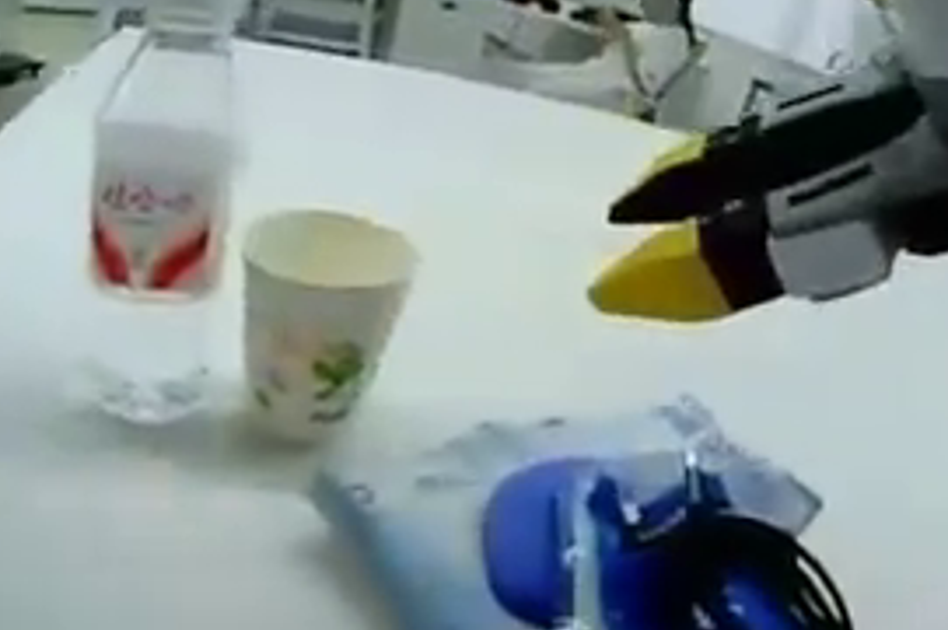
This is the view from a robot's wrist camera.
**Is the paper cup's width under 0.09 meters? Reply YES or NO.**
YES

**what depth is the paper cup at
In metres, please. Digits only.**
0.265

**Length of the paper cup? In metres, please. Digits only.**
0.095

